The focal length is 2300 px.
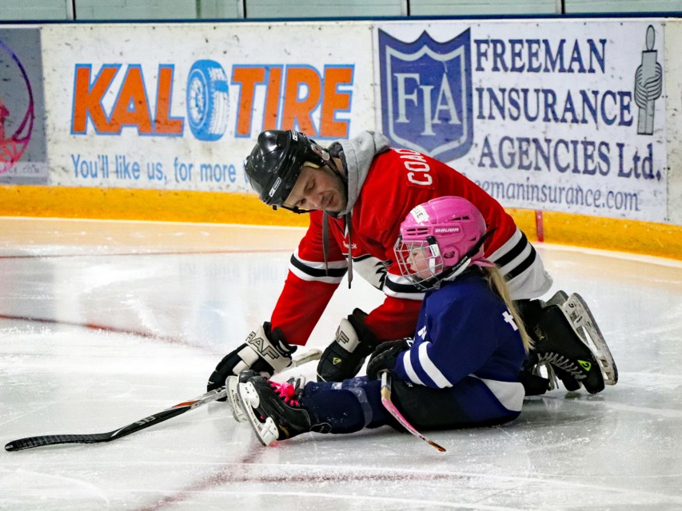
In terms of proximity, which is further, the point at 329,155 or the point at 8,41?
the point at 8,41

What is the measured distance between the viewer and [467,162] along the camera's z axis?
1365cm

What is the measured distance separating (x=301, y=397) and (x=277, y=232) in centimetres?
785

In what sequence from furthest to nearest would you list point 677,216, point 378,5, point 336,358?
point 378,5
point 677,216
point 336,358

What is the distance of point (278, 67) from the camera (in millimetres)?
14792

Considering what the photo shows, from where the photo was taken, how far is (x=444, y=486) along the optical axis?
5.82 meters

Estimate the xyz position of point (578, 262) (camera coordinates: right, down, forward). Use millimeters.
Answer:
(1234, 35, 11969)

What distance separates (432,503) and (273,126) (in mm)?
9443

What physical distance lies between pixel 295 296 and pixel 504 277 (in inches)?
30.2

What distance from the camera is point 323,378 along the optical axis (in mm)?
7258

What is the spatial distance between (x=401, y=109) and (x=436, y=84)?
426mm

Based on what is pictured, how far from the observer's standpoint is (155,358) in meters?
8.72

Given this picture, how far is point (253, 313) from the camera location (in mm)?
10135

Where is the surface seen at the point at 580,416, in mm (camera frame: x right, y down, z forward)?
(729, 490, 7003)

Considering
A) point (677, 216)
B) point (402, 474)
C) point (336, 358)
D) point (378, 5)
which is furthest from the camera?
point (378, 5)

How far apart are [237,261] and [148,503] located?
6.84 meters

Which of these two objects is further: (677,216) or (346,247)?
(677,216)

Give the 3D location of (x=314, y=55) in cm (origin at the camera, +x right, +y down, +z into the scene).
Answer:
(-17, -127, 1456)

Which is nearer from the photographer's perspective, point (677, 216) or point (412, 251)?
point (412, 251)

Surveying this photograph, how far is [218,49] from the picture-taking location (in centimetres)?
1508

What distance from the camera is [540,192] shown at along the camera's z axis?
13071mm

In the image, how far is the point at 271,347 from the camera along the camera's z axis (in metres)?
7.48

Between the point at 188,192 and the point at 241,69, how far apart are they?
98 cm
